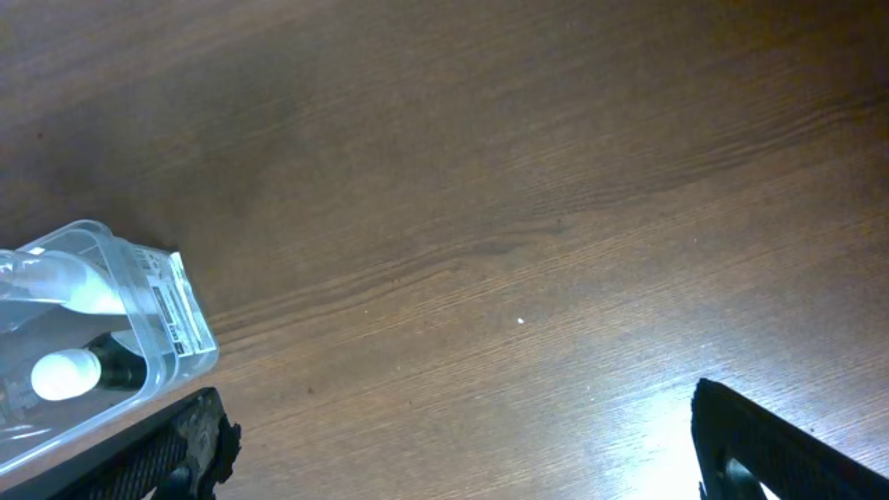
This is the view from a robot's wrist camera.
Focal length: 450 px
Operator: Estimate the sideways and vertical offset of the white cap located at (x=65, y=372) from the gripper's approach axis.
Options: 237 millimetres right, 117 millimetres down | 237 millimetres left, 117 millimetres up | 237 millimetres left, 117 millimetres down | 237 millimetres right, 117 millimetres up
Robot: 237 millimetres left, 117 millimetres down
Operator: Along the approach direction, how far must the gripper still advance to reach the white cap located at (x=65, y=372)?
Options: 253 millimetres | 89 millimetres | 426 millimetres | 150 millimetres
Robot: 150 millimetres
